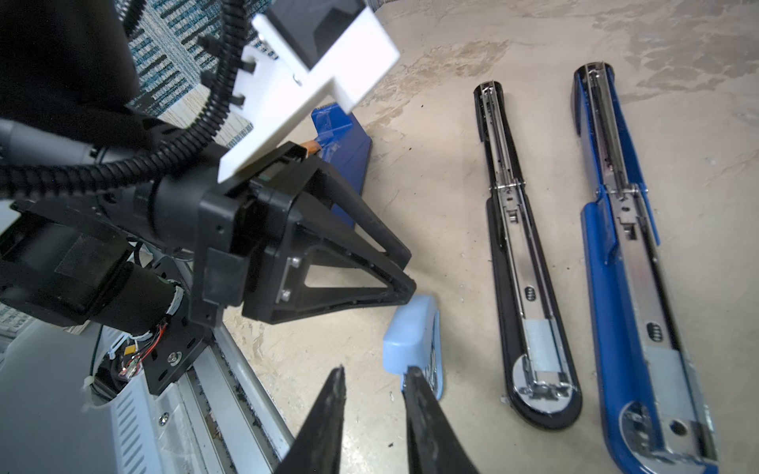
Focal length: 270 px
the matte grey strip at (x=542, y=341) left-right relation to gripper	right
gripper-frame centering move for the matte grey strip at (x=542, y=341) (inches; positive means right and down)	3.5, 0.9
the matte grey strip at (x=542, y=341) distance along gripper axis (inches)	1.5
